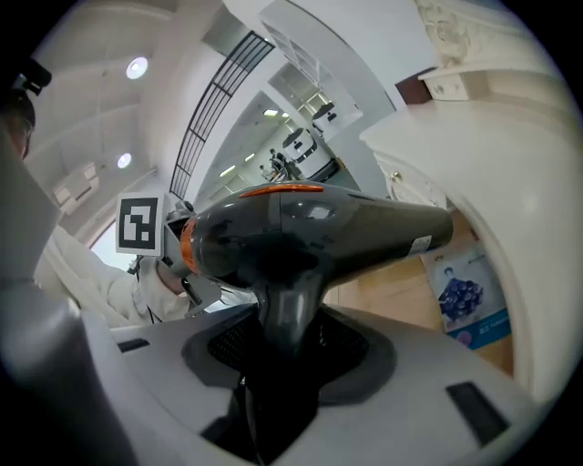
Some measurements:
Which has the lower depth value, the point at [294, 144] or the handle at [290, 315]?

The handle at [290, 315]

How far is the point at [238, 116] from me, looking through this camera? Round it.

8 feet

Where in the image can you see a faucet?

Not found

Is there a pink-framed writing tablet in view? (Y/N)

N

